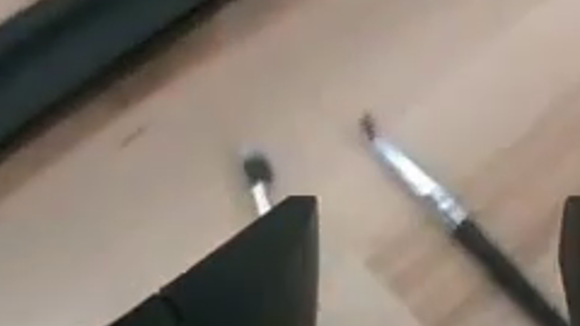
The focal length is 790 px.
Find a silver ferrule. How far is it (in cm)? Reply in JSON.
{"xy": [424, 187], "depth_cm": 19.5}
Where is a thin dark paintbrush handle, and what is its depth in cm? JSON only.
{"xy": [472, 237], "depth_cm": 19.3}
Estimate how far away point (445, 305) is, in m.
0.186
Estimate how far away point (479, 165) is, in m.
0.200
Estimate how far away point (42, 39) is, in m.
0.179
